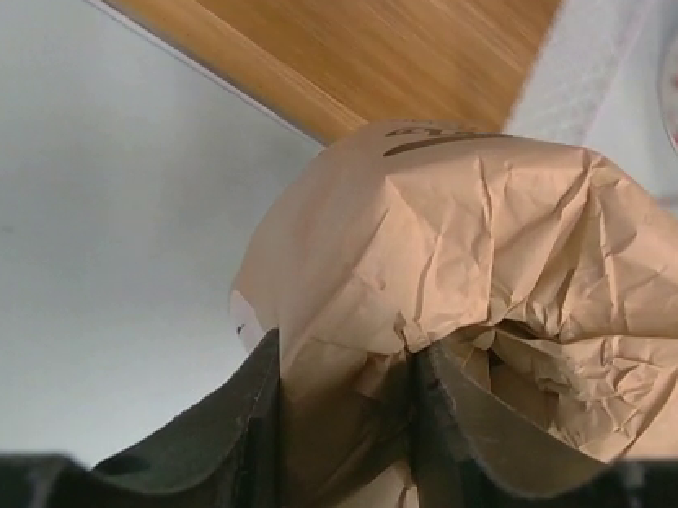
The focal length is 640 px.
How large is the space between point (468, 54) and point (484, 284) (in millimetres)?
245

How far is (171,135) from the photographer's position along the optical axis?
0.954 feet

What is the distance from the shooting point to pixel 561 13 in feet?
1.20

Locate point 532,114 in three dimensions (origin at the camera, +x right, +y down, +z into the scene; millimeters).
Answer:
(102, -73, 332)

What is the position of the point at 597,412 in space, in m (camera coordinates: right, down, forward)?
(0.058, 0.036, 0.140)

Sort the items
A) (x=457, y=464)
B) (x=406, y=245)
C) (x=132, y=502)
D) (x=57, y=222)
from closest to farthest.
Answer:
(x=132, y=502) < (x=457, y=464) < (x=406, y=245) < (x=57, y=222)

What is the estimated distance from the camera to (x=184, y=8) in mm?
286

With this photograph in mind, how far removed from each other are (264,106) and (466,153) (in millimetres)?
192

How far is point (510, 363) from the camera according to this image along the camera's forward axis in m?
0.15

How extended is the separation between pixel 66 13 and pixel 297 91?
0.10 metres

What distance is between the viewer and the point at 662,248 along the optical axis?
5.29 inches

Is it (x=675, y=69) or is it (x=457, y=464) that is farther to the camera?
(x=675, y=69)

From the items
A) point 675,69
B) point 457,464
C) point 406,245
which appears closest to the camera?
point 457,464

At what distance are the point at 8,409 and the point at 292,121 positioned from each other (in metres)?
0.18

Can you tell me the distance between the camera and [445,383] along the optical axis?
106 mm

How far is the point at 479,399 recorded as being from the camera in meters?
0.10

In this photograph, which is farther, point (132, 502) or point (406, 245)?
point (406, 245)

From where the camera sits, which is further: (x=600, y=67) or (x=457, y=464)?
(x=600, y=67)

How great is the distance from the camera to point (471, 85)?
341mm

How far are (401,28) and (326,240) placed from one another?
8.85 inches

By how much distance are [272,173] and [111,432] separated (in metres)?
0.14

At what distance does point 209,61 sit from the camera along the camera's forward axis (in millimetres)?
293

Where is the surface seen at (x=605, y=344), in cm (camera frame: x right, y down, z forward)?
(5.8, 2.0, 13.6)
